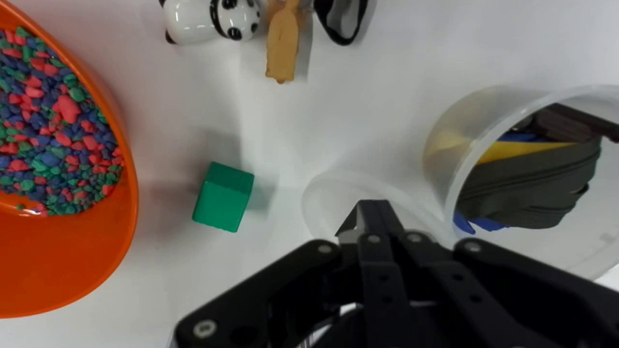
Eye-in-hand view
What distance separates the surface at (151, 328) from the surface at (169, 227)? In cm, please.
approximately 10.5 cm
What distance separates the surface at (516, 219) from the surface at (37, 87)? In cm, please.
approximately 27.4 cm
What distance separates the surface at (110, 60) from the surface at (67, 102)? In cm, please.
approximately 3.3 cm
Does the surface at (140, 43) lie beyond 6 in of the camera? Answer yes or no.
yes
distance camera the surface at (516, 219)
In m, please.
approximately 0.192 m
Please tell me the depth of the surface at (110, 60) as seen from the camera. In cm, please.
approximately 20.6 cm
